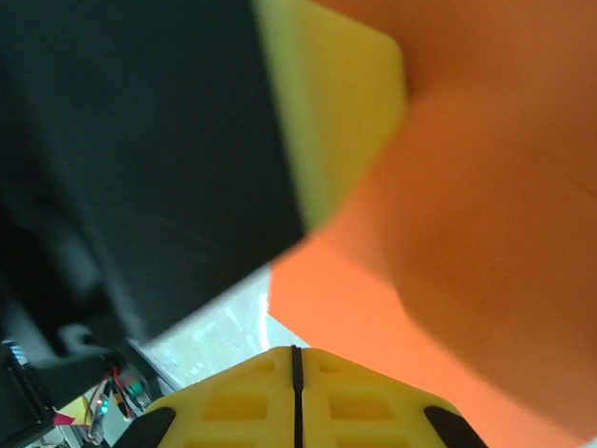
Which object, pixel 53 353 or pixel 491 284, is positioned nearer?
pixel 53 353

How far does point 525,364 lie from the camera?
88mm

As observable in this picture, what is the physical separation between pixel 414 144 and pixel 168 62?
2.27 inches

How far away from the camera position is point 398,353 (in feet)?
0.375

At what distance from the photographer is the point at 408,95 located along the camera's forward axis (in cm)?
8.1

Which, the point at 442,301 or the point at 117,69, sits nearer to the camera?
the point at 117,69

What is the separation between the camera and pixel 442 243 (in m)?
0.090

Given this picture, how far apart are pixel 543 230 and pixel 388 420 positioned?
0.157ft

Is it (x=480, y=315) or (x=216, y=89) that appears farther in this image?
(x=480, y=315)

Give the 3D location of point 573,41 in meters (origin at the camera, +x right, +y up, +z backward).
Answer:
(0.044, 0.029, -0.060)

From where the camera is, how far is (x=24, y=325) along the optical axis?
6.2 centimetres

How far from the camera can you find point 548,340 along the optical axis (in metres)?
0.082

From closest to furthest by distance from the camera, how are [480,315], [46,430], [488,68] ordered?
[488,68]
[480,315]
[46,430]

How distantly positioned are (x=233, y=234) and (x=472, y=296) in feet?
0.209

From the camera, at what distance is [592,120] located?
0.205 feet

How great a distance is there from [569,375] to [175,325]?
8.4 cm

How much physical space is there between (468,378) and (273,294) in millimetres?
74

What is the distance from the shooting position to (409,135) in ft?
0.278

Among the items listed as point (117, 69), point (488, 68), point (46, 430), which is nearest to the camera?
point (117, 69)

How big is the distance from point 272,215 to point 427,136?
1.78 inches

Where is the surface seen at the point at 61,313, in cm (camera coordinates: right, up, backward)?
(-4.3, -1.6, -6.6)

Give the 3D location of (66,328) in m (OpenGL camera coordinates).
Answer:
(-0.041, -0.019, -0.065)

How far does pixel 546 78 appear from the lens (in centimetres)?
6.4
